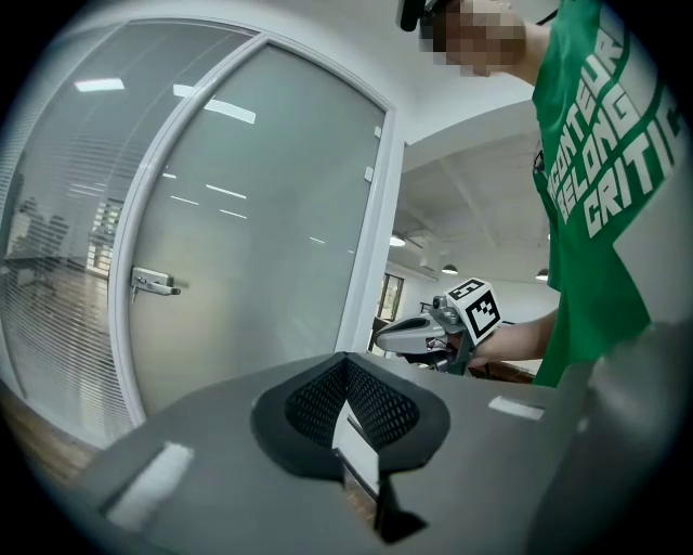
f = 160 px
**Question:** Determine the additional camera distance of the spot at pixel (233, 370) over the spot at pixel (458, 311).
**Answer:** 1.1 feet

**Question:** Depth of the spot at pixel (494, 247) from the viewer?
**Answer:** 13.5 feet

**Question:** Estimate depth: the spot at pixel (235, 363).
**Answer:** 1.8 feet

